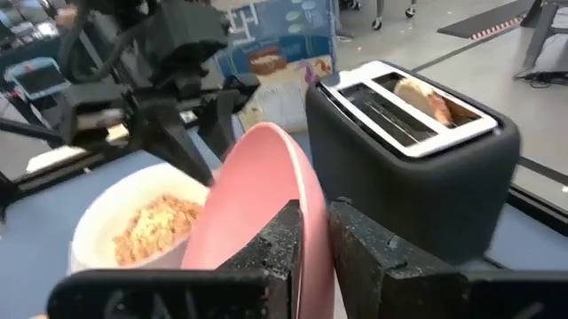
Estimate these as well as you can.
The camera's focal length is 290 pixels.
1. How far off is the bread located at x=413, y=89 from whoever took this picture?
0.291 m
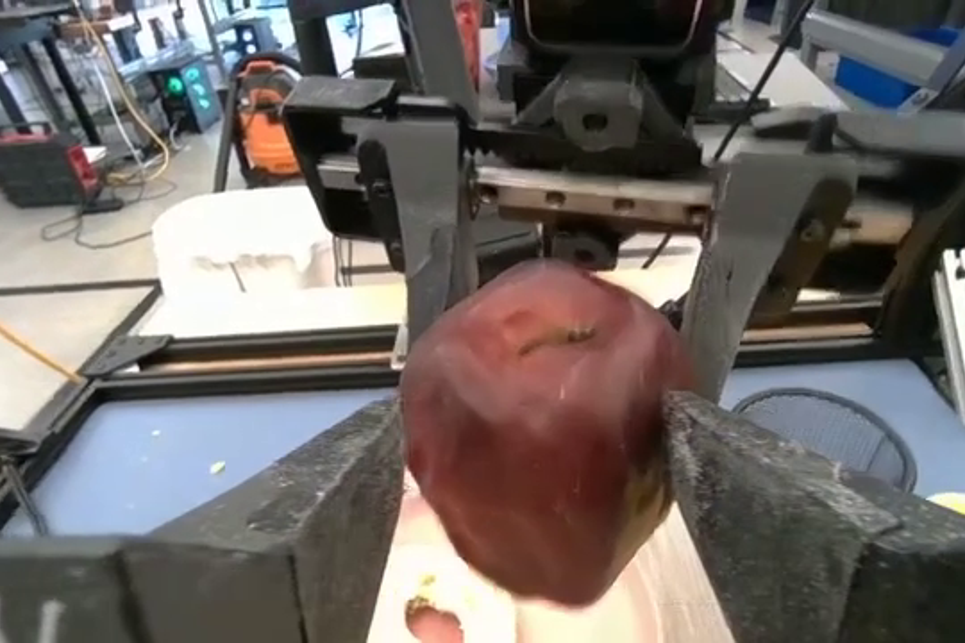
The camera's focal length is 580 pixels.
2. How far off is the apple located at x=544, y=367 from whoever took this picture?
0.105 m
